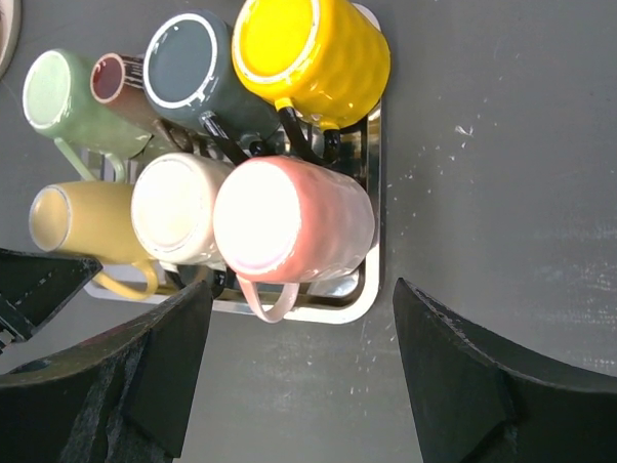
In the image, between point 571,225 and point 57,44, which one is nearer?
point 571,225

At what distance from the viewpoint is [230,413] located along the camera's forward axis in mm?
372

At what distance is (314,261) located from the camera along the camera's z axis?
25.4 cm

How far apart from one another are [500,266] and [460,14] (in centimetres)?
18.8

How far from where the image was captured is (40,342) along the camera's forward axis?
0.497 meters

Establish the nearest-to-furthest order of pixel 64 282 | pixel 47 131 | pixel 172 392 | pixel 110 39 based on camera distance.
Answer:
pixel 172 392, pixel 64 282, pixel 47 131, pixel 110 39

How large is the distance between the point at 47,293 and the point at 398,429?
286 millimetres

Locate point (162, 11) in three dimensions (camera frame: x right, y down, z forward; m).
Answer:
(-0.156, -0.235, 0.428)

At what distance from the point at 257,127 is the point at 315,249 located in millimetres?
143

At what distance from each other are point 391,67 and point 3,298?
333mm

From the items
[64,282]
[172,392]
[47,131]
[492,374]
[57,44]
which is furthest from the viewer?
[57,44]

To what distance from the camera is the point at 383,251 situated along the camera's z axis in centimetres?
31.5

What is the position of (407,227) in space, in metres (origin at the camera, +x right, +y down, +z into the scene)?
(0.076, -0.003, 0.308)

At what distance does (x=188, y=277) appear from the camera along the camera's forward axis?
0.366 metres

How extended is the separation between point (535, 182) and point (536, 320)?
93 mm

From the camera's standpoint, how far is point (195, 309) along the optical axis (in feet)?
0.416

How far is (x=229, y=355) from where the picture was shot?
0.374m

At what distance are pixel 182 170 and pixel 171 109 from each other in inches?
1.88

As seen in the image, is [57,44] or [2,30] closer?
[57,44]

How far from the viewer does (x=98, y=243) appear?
12.54 inches

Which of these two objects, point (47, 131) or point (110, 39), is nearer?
point (47, 131)

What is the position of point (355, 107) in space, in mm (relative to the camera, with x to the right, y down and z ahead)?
(34, -92, 295)

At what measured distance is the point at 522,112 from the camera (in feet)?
0.907
